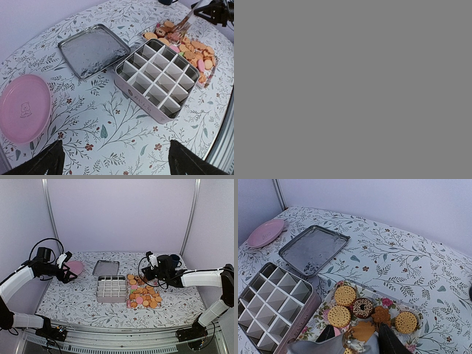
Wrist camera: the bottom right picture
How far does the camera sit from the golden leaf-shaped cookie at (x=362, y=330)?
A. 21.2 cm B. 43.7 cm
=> A. 21.2 cm
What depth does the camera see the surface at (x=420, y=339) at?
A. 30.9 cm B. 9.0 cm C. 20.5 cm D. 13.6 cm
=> C. 20.5 cm
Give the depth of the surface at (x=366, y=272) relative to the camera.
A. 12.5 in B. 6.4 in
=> A. 12.5 in
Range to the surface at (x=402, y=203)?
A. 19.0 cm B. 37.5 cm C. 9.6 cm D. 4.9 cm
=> B. 37.5 cm
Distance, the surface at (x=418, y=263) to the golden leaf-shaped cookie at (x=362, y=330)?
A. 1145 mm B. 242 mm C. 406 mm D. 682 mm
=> B. 242 mm
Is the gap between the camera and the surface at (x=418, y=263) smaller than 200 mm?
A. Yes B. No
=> B. No
